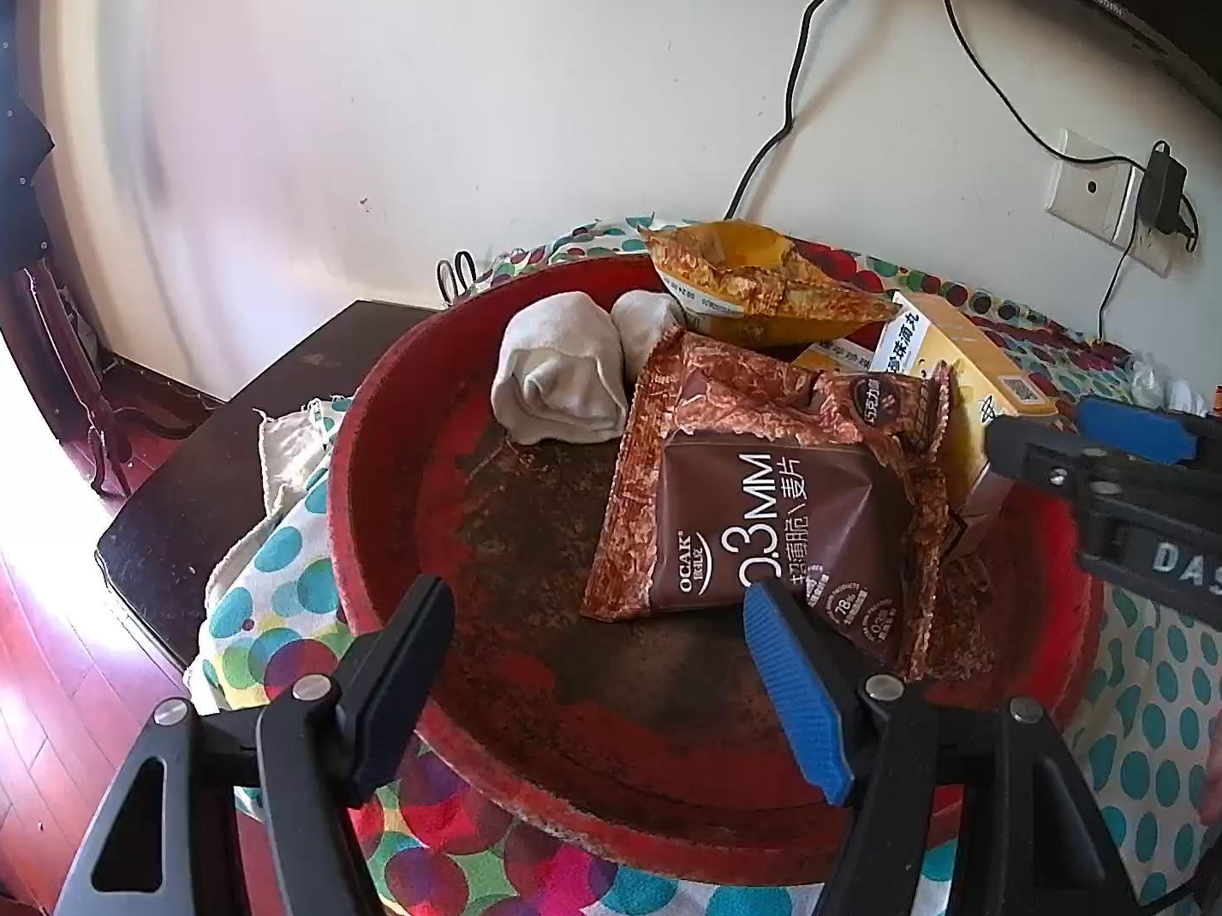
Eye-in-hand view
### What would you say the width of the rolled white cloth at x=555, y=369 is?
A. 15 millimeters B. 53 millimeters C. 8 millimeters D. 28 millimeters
B

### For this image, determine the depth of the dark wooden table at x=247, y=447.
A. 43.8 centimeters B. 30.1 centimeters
A

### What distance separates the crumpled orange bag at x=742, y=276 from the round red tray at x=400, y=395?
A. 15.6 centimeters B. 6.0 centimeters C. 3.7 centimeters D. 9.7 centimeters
A

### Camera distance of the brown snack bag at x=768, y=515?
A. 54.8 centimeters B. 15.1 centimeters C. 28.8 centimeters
B

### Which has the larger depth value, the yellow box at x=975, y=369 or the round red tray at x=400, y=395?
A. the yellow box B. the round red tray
B

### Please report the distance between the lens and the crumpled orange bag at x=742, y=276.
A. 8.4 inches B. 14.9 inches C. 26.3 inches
A

